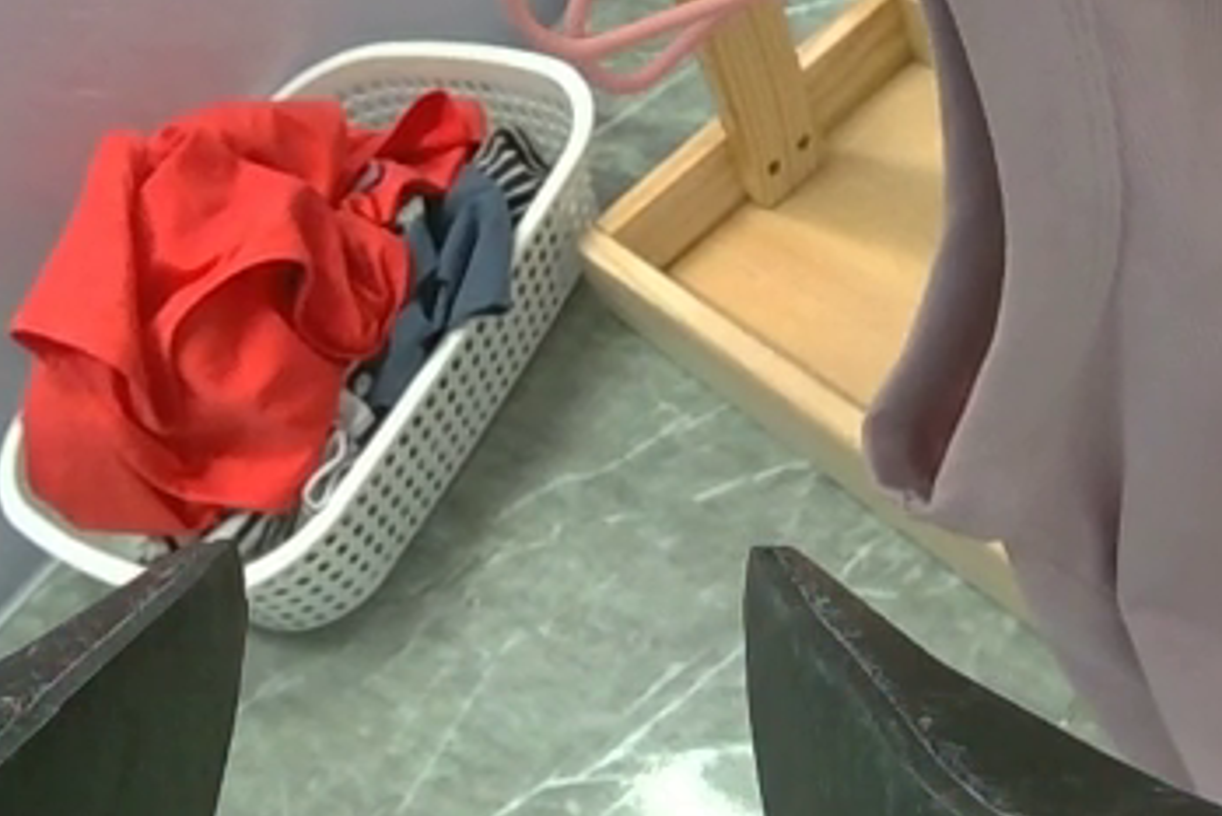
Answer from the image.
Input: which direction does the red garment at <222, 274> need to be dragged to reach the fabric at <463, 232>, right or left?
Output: right
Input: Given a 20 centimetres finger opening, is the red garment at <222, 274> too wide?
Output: no
